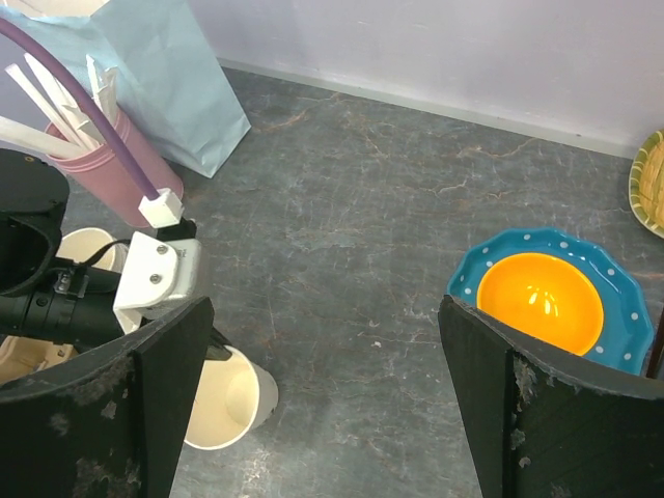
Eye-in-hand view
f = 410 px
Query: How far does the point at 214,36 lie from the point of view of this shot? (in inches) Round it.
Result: Looks like 29 in.
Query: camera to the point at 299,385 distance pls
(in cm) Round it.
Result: Maybe 46 cm.
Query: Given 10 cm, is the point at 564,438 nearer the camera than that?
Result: Yep
